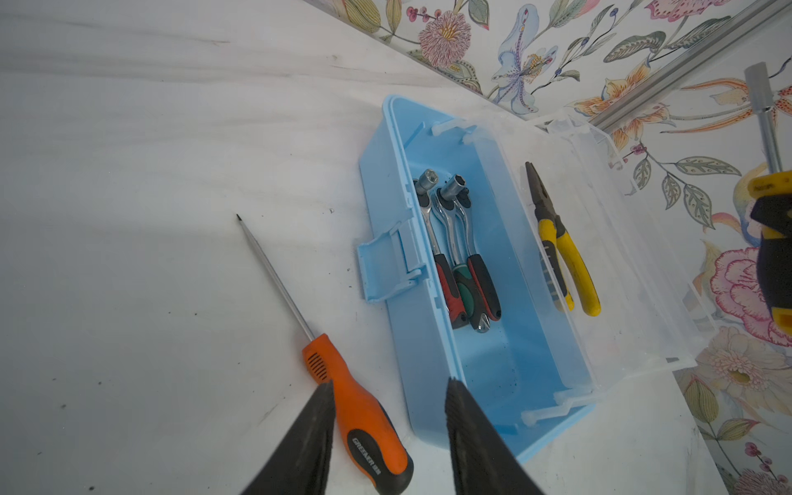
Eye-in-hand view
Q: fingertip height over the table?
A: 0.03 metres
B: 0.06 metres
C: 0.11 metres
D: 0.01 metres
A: C
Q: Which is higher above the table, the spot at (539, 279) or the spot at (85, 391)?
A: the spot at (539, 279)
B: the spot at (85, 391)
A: A
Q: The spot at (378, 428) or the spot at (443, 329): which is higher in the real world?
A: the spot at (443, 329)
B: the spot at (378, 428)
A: A
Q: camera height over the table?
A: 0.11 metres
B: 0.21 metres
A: B
